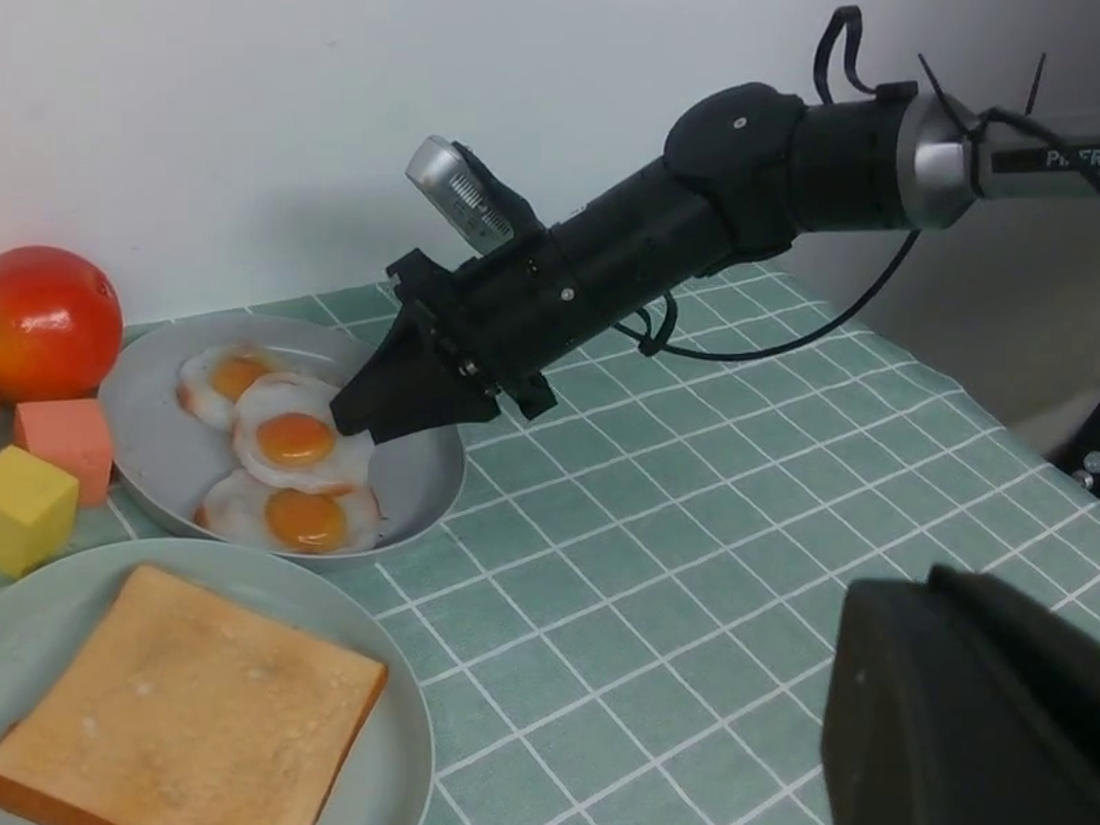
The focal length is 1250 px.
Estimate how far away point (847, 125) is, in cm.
52.7
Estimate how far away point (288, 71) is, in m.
0.654
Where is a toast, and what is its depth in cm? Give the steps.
Position in the image: (183, 741)
Endpoints: (60, 680), (328, 794)
Apparent size = √((328 - 60)² + (794 - 680)²) = 291 px
True size ≈ 11.0 cm
Depth = focal length × true size / apparent size = 1250 × 11.0 / 291 = 47.3 cm
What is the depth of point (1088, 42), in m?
1.236
